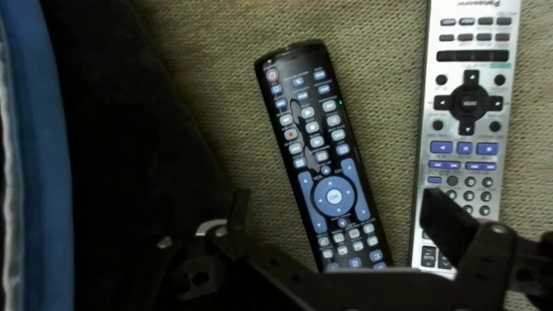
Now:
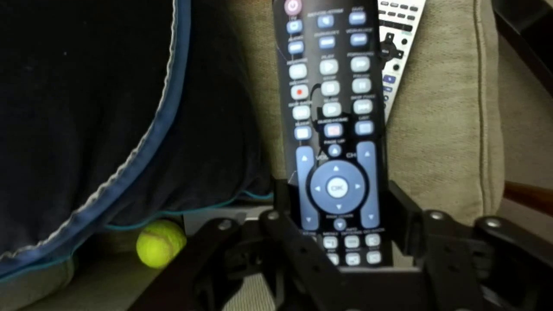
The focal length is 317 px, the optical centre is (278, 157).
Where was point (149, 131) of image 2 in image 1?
out of view
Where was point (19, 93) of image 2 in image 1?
out of view
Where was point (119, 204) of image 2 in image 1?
out of view
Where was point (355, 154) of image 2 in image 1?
moved
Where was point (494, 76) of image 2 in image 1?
out of view
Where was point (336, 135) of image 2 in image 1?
moved
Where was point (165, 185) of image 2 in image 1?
out of view
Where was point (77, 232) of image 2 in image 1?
out of view
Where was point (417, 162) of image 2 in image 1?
out of view
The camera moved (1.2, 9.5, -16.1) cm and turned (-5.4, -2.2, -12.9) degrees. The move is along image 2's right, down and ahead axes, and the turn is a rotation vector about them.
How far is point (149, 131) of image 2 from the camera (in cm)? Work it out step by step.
Match in image 1: out of view, so can't triangulate
Estimated depth ≈ 24.2 cm
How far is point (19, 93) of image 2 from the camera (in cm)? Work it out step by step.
Match in image 1: out of view, so can't triangulate
Estimated depth ≈ 19.1 cm
